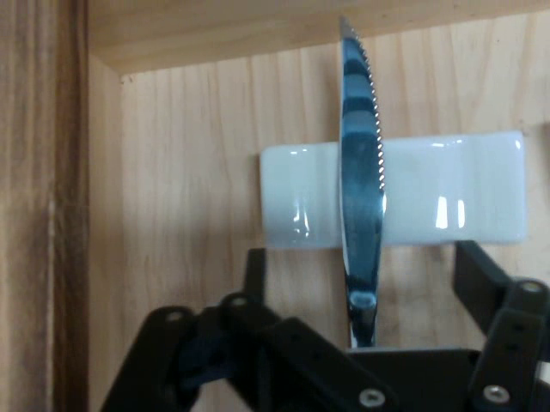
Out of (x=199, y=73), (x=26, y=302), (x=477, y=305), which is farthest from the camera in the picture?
(x=199, y=73)

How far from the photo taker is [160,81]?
0.828 ft

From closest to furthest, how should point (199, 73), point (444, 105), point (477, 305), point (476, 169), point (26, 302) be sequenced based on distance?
point (26, 302) < point (477, 305) < point (476, 169) < point (444, 105) < point (199, 73)

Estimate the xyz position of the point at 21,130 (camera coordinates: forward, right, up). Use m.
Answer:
(0.139, -0.067, 0.020)

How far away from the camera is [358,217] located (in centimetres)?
20.1

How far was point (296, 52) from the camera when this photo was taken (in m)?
0.24

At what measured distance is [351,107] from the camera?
21.1 cm

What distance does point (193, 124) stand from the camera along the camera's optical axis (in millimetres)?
246

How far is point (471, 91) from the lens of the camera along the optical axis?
0.722 feet

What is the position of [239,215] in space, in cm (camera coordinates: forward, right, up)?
(23.5, -1.6, -0.5)

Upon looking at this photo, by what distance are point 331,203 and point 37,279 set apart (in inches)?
4.46

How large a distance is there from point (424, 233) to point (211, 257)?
0.09 metres

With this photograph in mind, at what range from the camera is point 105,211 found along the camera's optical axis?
0.24 meters

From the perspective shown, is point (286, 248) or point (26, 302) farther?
point (286, 248)

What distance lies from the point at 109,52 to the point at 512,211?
0.594 feet

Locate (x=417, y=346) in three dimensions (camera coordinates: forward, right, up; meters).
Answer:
(0.212, 0.057, -0.057)

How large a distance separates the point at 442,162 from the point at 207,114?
109 millimetres

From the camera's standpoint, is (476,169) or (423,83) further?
(423,83)

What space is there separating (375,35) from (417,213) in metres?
0.08

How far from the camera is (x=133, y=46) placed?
0.23 metres

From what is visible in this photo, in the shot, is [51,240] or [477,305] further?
[477,305]

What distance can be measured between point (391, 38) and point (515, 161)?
0.08m

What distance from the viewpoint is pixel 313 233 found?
20.9cm
